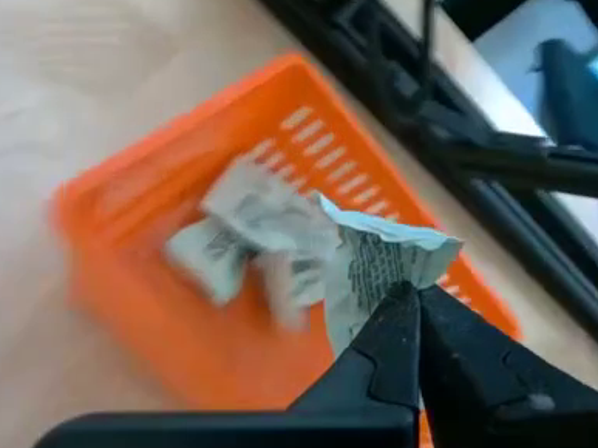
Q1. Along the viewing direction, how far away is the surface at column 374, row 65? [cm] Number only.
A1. 28.7

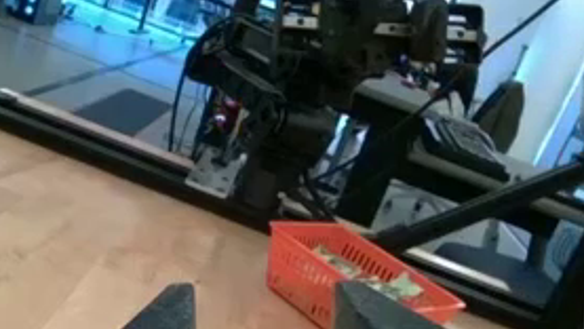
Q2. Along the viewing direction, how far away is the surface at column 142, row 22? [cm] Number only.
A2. 481.0

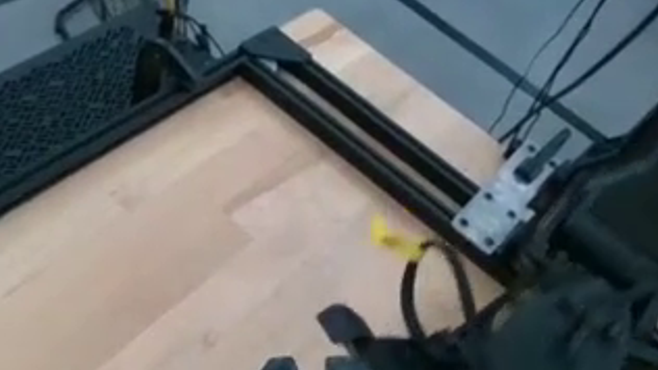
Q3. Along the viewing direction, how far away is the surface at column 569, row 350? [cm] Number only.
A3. 35.9

